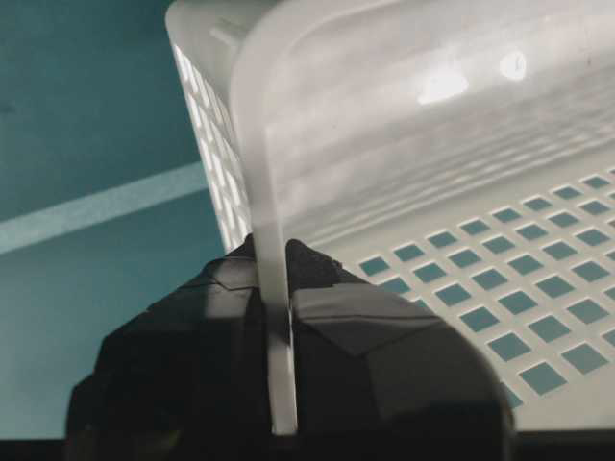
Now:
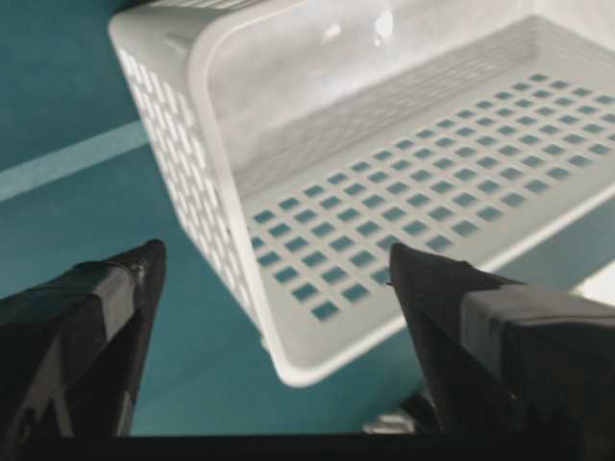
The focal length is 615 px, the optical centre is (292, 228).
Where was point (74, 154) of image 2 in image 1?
[114, 197]
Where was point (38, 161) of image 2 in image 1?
[72, 204]
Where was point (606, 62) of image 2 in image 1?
out of view
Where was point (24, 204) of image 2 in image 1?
[54, 250]
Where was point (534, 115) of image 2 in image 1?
out of view
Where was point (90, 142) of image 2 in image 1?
[133, 185]
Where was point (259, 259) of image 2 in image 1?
hidden
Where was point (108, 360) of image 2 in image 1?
on the gripper
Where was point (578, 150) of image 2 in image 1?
out of view
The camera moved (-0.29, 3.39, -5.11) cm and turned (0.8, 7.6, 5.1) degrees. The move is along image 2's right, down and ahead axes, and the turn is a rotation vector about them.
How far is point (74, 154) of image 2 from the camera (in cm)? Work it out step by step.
Match in image 1: (114, 197)
Lens distortion: small
With the camera's turn undone = (114, 197) rotated by (-0.8, -7.6, -5.1) degrees = (20, 225)
Shift in y = 225 - 154 = 71 px
Pixels from centre = 225 - 228 = -3 px
Depth = (focal length × move down - pixels from centre × move ahead) / shift = (615 × 3.39 - (-3) × (-5.11)) / 71 = (2084.85 - 15.33) / 71 = 2069.52 / 71 = 29.1 cm
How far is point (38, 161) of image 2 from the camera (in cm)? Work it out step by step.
Match in image 1: (72, 204)
Lens distortion: small
With the camera's turn undone = (72, 204) rotated by (-0.8, -7.6, -5.1) degrees = (-26, 236)
Shift in y = 236 - 161 = 75 px
Pixels from centre = 236 - 228 = 8 px
Depth = (focal length × move down - pixels from centre × move ahead) / shift = (615 × 3.39 - 8 × (-5.11)) / 75 = (2084.85 - (-40.88)) / 75 = 2125.73 / 75 = 28.3 cm
